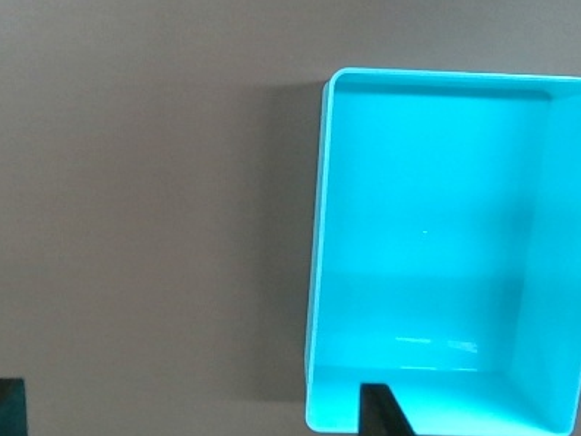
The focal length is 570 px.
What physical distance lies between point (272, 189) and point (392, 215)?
124mm

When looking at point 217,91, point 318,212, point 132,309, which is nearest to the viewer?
point 318,212

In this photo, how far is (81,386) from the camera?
0.601 metres

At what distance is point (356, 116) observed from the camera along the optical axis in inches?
21.84

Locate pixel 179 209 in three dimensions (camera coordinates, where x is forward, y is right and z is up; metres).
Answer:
(0.563, -0.112, 0.008)

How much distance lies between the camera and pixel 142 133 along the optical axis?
0.541 m

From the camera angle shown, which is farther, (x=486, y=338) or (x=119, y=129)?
(x=486, y=338)

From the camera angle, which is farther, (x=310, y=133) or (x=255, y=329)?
(x=255, y=329)

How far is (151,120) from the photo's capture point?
1.767 ft

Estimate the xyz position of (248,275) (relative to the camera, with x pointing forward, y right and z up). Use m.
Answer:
(0.586, -0.045, -0.059)

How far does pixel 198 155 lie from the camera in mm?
551

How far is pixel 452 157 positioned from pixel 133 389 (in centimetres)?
41.1

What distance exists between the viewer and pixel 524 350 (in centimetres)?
61.3

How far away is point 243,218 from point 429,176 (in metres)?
0.189

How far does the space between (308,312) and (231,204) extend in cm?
13.4

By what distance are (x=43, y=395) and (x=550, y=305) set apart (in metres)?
0.529

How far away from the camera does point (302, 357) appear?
614mm

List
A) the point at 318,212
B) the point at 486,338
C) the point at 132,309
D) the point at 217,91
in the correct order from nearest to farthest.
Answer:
1. the point at 318,212
2. the point at 217,91
3. the point at 132,309
4. the point at 486,338

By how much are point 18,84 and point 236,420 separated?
419 mm

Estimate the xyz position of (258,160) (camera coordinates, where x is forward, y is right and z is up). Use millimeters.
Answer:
(558, -33, 57)

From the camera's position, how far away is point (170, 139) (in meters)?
0.545

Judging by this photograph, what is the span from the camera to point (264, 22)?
526 mm
